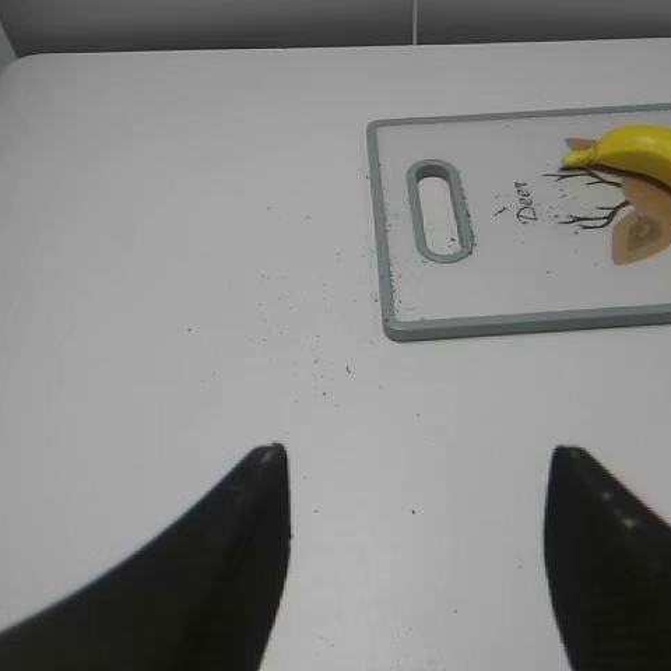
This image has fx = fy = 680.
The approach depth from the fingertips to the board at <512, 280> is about 33.4 centimeters.
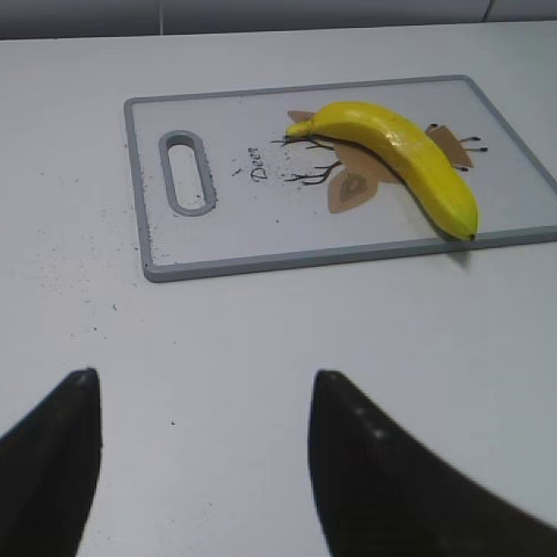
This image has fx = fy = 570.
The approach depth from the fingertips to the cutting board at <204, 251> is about 31.7 centimeters.
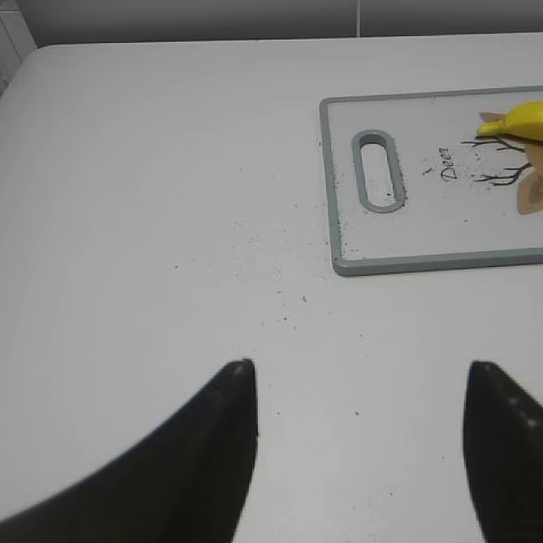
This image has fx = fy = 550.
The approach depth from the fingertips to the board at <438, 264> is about 30.4 centimeters.
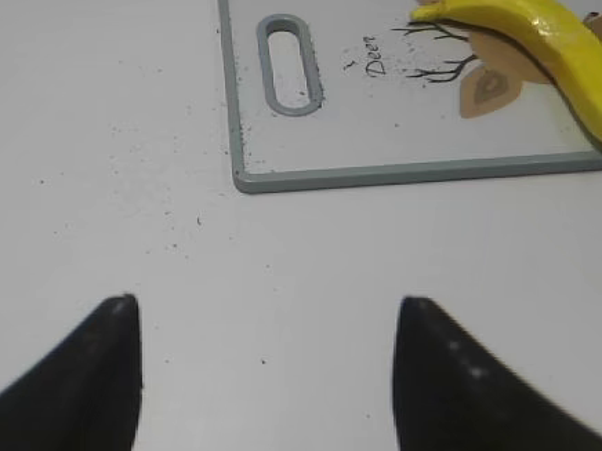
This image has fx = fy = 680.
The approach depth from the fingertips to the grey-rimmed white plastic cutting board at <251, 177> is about 29.9 centimeters.
